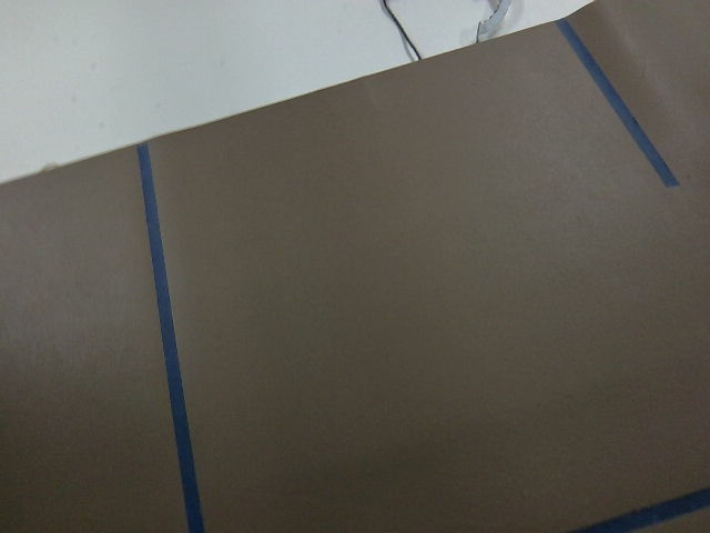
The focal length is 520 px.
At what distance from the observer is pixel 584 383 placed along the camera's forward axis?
13.08 inches

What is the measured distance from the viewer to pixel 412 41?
19.70 inches

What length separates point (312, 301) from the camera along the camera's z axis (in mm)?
383

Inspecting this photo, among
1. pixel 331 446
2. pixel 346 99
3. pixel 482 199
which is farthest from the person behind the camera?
pixel 346 99

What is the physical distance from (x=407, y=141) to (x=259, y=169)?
129 millimetres

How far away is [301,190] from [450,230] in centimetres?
12.8

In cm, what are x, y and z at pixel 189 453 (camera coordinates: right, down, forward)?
(-11.2, 12.3, 34.6)

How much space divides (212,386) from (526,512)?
8.64 inches

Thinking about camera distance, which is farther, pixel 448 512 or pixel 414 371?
pixel 414 371

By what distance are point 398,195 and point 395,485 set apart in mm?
214

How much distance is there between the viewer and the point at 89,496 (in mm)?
343

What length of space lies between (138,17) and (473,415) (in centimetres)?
54.7

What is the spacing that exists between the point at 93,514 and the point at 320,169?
11.79 inches

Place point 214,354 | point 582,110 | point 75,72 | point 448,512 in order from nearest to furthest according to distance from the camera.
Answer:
1. point 448,512
2. point 214,354
3. point 582,110
4. point 75,72

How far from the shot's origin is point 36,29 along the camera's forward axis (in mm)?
589

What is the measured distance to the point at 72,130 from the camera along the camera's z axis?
1.659 ft

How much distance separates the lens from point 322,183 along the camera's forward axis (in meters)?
0.428

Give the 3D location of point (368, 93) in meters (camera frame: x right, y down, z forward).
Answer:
(0.012, -0.158, 0.463)

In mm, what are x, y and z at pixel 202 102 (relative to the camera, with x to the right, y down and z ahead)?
(-148, -162, 500)

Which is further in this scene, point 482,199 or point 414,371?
point 482,199

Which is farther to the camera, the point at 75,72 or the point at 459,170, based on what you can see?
the point at 75,72

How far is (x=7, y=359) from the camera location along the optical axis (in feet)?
1.302

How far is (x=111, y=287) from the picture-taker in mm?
411
